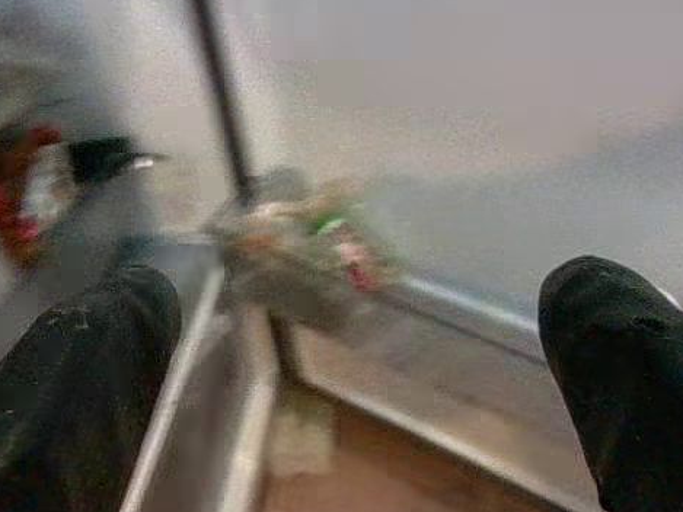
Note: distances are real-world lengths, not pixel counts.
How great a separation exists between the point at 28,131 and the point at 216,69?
183 millimetres

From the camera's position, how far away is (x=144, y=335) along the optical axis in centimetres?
8.5

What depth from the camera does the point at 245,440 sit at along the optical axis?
777 mm

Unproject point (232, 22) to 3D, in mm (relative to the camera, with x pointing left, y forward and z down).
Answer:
(96, 520, -204)

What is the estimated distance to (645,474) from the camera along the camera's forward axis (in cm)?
7.2

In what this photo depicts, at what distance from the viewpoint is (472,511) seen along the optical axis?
829mm

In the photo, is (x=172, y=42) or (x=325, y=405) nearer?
(x=172, y=42)

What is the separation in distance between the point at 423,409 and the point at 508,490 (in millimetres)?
163

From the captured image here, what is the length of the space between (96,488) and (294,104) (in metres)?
0.520

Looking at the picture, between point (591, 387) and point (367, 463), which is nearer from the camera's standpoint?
point (591, 387)

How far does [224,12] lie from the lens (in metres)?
0.516

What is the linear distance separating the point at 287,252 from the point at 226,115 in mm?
155

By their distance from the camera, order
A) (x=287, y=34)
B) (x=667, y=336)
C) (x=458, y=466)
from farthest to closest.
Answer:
(x=458, y=466) > (x=287, y=34) > (x=667, y=336)

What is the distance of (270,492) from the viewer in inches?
33.32

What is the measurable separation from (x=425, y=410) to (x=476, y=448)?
0.306 ft

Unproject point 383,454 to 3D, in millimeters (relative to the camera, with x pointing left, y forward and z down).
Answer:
(-62, 884, 297)

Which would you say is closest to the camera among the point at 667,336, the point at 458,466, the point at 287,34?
the point at 667,336

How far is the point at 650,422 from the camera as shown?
7.1 centimetres

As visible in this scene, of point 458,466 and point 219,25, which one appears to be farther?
point 458,466

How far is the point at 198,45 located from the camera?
0.540 metres

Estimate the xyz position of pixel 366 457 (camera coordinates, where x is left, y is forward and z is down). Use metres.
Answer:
(-0.036, 0.881, 0.300)

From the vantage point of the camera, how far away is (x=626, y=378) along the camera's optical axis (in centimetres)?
7.5

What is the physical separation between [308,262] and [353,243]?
4.4cm
